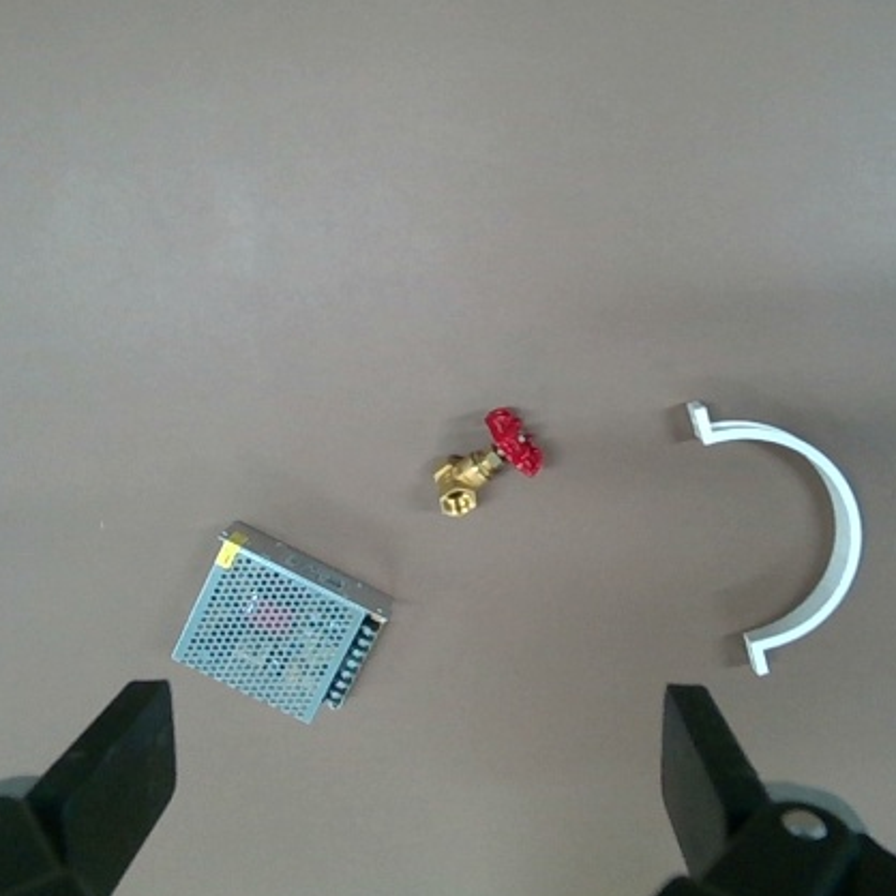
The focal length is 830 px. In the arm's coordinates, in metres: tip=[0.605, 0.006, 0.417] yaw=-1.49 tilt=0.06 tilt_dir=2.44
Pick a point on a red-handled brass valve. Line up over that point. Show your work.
Red-handled brass valve: at (459, 476)
Spot straight below the gripper: (482, 424)
Offset right in the image: about -0.016 m
Offset up in the image: about -0.032 m
Image right, in the arm's axes = (cos(yaw), sin(yaw)) = (cos(-1.49), sin(-1.49)) = (0.081, -0.997)
Image up, in the arm's axes = (-sin(yaw), cos(yaw)) = (0.997, 0.081)
Move = offset right * image right + offset up * image up = -0.016 * (0.081, -0.997) + (-0.032) * (0.997, 0.081) = (-0.033, 0.013) m
New position = tip + move = (0.605, 0.006) + (-0.033, 0.013) = (0.572, 0.019) m
Distance to move = sqrt((-0.033)^2 + 0.013^2) = 0.035 m
Lined up before the move (within 0.02 m)? 0.035 >= 0.02, so no
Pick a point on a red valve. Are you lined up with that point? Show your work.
Red valve: at (513, 440)
Spot straight below the gripper: (482, 424)
Offset right in the image: about 0.021 m
Offset up in the image: about -0.005 m
Image right, in the arm's axes = (cos(yaw), sin(yaw)) = (cos(-1.49), sin(-1.49)) = (0.081, -0.997)
Image up, in the arm's axes = (-sin(yaw), cos(yaw)) = (0.997, 0.081)
Move = offset right * image right + offset up * image up = 0.021 * (0.081, -0.997) + (-0.005) * (0.997, 0.081) = (-0.003, -0.021) m
New position = tip + move = (0.605, 0.006) + (-0.003, -0.021) = (0.602, -0.015) m
Distance to move = sqrt((-0.003)^2 + (-0.021)^2) = 0.021 m
Lined up (within 0.02 m)? 0.021 >= 0.02, so no
